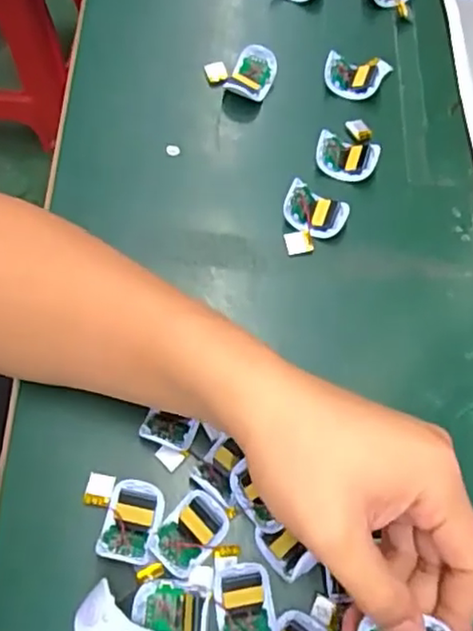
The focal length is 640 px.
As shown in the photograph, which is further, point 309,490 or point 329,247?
point 329,247

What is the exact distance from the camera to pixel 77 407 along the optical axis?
15.39 inches

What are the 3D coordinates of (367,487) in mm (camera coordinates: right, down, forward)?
(55, 71, 272)

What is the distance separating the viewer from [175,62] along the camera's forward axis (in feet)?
1.651

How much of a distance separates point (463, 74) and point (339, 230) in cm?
17.7

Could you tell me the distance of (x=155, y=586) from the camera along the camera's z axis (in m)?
0.344

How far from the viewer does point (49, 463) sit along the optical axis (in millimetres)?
385

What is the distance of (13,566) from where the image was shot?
36.6 centimetres

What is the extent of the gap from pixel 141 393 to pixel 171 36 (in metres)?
0.329

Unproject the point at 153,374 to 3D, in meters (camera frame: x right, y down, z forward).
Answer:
(-0.042, 0.028, 0.319)

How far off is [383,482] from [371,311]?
16.5 cm

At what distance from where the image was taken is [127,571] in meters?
0.361

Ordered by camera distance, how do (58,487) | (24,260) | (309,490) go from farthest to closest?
(58,487) > (24,260) > (309,490)

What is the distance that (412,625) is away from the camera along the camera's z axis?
0.281 metres

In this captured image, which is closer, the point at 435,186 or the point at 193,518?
the point at 193,518

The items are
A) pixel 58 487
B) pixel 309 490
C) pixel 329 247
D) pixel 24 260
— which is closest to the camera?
pixel 309 490

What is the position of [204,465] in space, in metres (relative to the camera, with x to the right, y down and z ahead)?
(-0.018, 0.086, 0.374)

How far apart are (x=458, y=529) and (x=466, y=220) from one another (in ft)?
0.785

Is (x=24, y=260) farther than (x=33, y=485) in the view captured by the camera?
No

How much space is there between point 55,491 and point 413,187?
31.4cm

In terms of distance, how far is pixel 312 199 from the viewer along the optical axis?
43.8 centimetres

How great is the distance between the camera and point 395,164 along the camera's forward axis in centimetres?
46.4

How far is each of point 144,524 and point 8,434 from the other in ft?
0.345
